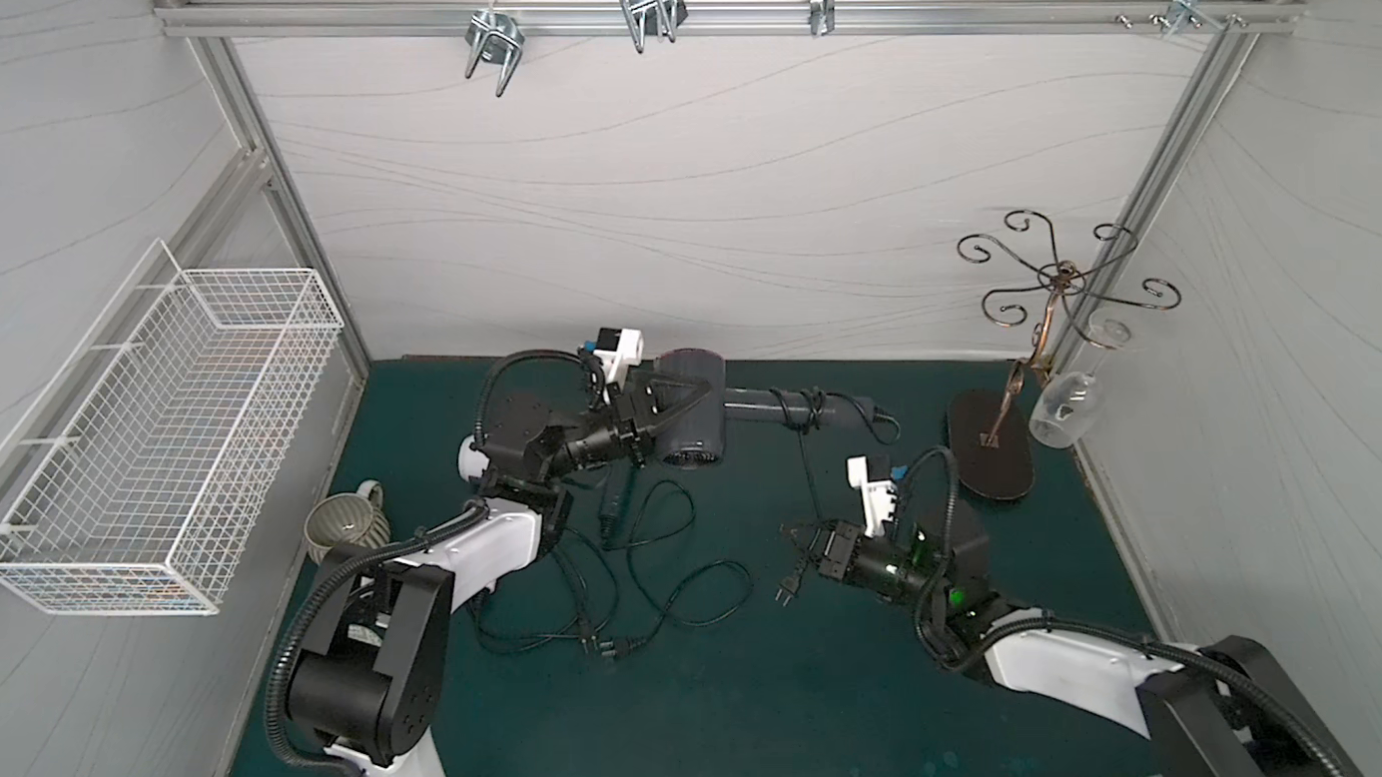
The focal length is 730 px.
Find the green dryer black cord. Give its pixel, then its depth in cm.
(750, 576), 96.9 cm
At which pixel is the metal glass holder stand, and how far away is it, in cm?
(1055, 283), 89.8 cm
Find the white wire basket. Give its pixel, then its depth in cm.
(140, 478), 69.7 cm
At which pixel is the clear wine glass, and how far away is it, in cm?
(1065, 404), 87.0 cm
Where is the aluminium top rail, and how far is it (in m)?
(174, 12), 0.778 m
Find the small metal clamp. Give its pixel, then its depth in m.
(823, 9), 0.807 m
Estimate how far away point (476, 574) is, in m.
0.597
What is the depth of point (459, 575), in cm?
56.4
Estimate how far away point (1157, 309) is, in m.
0.854
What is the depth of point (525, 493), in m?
0.733
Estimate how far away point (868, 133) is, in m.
0.964
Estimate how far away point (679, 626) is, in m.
0.948
